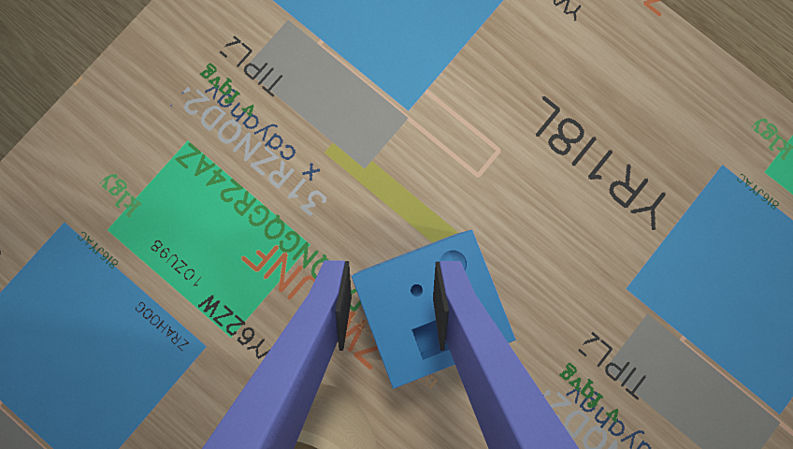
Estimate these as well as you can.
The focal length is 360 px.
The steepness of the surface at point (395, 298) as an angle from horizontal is 0°.
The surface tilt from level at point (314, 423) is 90°.
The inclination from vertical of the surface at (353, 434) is 2°.
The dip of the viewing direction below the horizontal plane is 86°.
